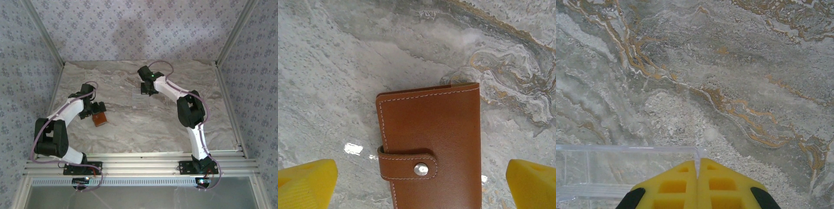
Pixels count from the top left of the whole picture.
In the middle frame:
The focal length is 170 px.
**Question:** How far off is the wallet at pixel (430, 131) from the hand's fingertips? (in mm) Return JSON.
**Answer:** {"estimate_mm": 30}

